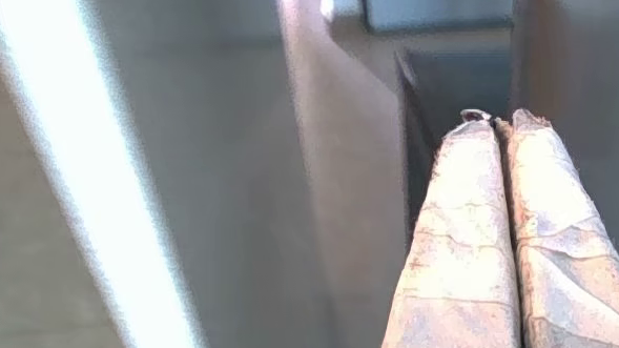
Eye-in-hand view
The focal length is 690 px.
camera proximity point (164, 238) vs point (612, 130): Point (612, 130)
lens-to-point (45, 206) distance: 64.1 in
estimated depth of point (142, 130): 14.5 in
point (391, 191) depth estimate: 58.9 in
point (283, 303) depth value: 29.7 in
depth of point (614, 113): 11.0 in
